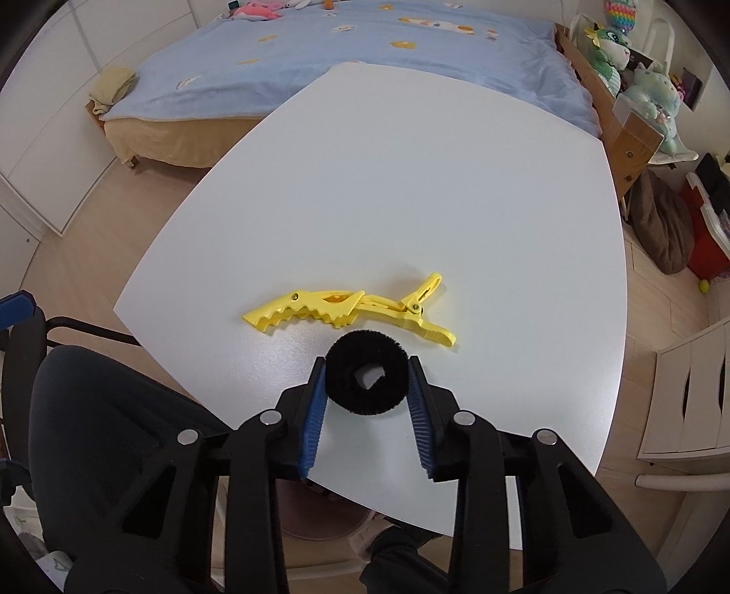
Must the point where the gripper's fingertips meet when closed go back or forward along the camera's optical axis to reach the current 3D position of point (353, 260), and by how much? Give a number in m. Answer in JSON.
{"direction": "forward", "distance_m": 0.025}

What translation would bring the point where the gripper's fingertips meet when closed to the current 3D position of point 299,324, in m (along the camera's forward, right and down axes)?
(0.013, -0.034, -0.022)

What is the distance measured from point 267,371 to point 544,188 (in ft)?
0.73

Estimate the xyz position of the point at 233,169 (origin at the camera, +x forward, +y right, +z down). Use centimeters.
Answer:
(19.8, -10.9, -10.5)

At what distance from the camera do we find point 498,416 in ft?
0.38

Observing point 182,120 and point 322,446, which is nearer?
point 322,446

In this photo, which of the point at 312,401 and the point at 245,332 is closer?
the point at 312,401

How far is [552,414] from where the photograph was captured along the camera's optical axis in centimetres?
11.2

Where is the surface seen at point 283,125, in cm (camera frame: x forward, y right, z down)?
(21.7, -7.5, -15.7)

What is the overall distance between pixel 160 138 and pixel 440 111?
3.019 ft

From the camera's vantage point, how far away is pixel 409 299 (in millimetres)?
128

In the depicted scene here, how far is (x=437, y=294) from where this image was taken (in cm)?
14.3

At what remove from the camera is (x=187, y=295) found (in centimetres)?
15.4

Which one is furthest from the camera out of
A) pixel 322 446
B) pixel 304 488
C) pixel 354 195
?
pixel 304 488

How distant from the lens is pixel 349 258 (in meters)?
0.15

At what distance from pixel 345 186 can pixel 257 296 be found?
9.1cm

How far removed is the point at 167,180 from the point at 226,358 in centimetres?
126.3

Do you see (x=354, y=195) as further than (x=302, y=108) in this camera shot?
No

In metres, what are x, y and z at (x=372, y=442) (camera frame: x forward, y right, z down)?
(0.117, 0.004, 0.067)

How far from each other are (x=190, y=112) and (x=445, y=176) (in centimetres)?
68.3

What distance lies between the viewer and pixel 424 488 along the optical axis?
10.6cm

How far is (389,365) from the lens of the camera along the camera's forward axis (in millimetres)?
117

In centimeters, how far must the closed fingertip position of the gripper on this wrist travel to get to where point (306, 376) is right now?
3.0

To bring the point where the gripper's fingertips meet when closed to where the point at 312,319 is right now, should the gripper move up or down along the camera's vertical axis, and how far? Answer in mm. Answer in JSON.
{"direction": "up", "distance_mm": 25}

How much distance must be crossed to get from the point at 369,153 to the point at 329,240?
0.08m

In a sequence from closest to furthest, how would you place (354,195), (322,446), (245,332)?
(322,446)
(245,332)
(354,195)

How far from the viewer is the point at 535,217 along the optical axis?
0.16 m
